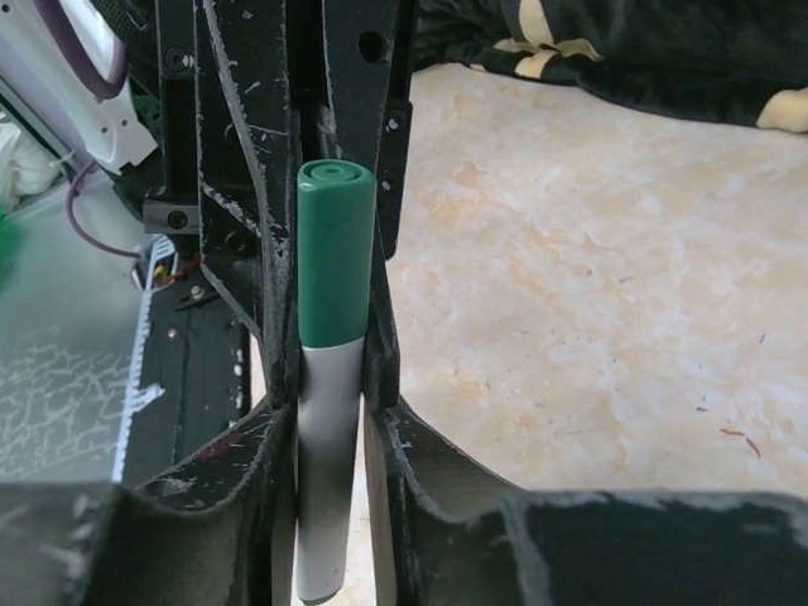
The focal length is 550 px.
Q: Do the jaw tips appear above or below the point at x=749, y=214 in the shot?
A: below
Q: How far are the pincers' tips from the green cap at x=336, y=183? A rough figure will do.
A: 0.07 m
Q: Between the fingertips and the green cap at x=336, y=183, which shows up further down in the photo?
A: the fingertips
